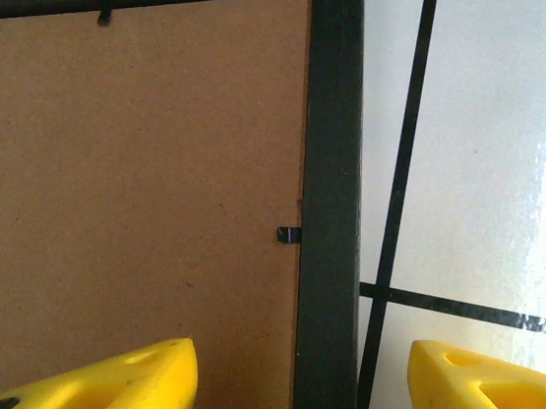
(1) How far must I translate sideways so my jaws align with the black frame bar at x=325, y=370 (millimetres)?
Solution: Right: 6 mm.
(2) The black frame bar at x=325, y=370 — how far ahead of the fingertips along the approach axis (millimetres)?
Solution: 6 mm.
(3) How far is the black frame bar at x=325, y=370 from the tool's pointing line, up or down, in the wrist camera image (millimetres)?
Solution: Down: 10 mm.
